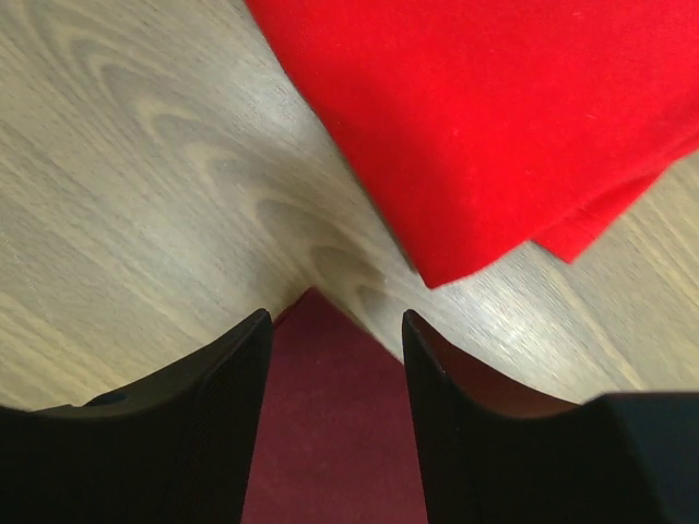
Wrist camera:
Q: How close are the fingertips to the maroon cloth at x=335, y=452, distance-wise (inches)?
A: 2.7 inches
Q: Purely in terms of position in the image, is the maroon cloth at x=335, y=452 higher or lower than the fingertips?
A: lower
